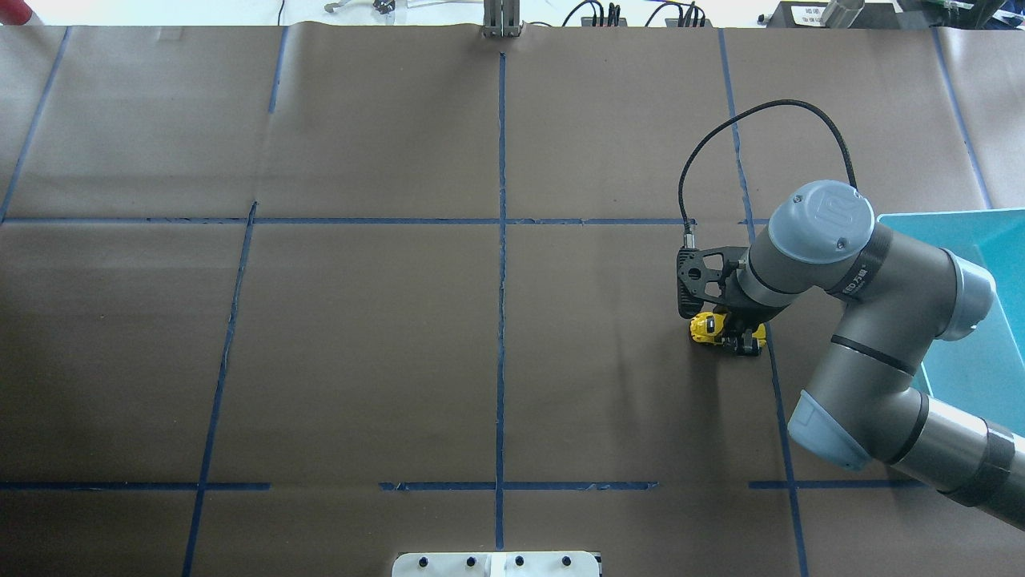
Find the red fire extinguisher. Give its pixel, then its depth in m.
(12, 12), 1.142 m
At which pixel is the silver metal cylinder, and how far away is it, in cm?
(837, 14), 107.6 cm
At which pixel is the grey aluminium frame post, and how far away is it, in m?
(501, 18), 0.991 m
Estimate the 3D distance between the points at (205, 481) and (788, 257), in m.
0.771
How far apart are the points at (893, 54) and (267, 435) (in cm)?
123.8
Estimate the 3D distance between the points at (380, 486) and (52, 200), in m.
0.707
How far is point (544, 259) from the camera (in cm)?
87.7
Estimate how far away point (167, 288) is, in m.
0.856
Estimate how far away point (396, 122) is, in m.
0.970
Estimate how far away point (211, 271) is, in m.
0.861
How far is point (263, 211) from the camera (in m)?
0.899
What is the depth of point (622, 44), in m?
1.031
